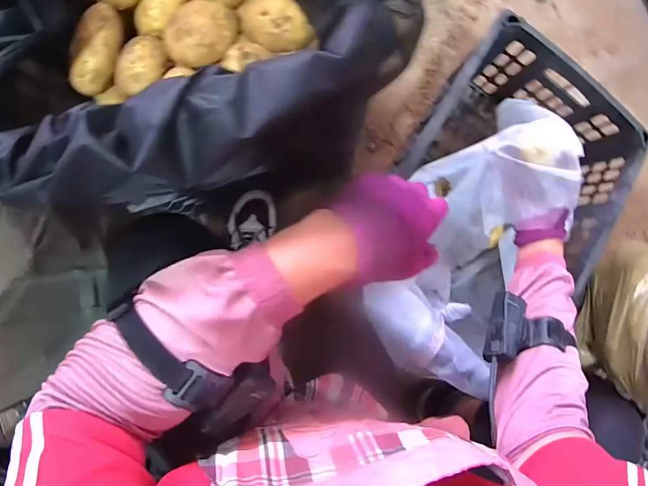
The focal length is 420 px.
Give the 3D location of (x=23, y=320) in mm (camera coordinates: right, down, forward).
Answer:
(-312, 87, 352)

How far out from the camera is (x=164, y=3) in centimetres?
41.3

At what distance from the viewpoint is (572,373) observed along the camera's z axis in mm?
352

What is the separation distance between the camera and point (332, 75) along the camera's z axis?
241 millimetres

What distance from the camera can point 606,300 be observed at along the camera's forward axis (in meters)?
0.695

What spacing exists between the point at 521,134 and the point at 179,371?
1.528ft

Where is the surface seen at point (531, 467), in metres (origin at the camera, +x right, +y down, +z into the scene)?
(0.156, 0.179, 0.266)

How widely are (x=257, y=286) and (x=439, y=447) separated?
161mm

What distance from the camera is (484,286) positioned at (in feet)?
2.576

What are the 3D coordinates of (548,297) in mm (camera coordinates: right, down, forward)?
(241, 63, 410)

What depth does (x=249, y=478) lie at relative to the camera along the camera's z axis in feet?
0.804

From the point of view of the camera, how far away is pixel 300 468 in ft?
0.854

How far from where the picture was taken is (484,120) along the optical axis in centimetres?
78.4

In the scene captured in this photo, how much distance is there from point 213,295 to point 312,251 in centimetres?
7.0

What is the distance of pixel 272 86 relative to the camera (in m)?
0.246

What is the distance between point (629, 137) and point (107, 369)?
2.460ft
